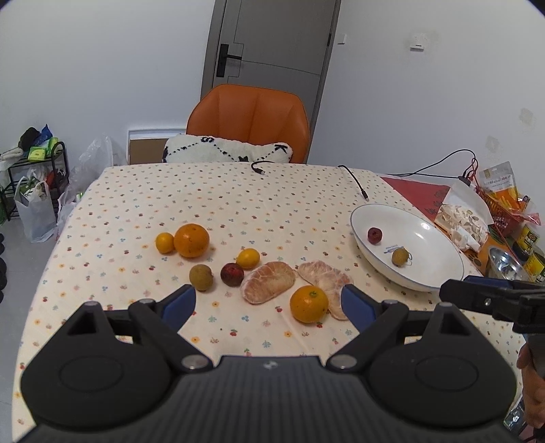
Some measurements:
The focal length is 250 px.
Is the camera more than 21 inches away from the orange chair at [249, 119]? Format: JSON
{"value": true}

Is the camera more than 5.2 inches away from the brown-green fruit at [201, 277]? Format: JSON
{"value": true}

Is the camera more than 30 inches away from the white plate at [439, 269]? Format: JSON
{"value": false}

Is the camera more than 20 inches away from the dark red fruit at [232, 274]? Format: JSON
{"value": false}

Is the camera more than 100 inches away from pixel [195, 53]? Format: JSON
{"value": false}

